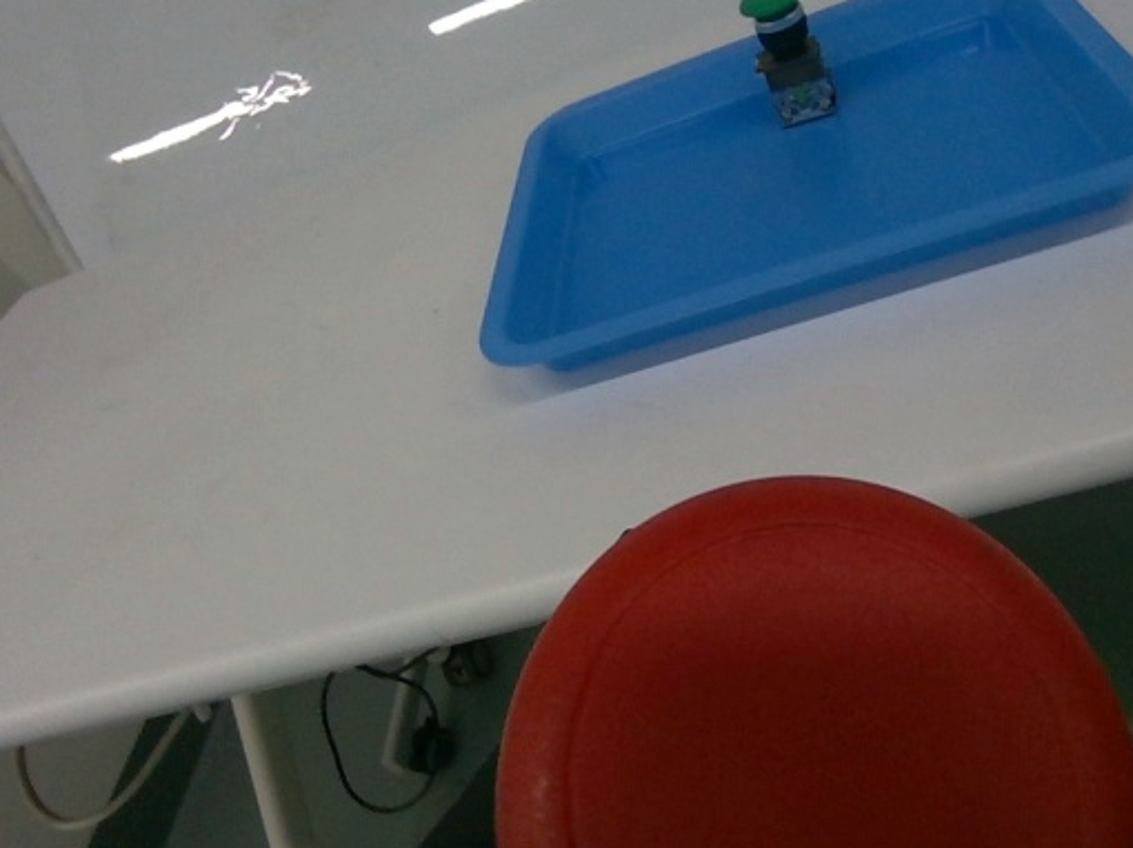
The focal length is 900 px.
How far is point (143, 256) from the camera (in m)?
0.806
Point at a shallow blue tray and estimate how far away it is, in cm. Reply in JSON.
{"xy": [680, 160], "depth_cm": 55.3}
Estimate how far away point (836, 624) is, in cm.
7.0
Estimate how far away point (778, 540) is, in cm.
7.2
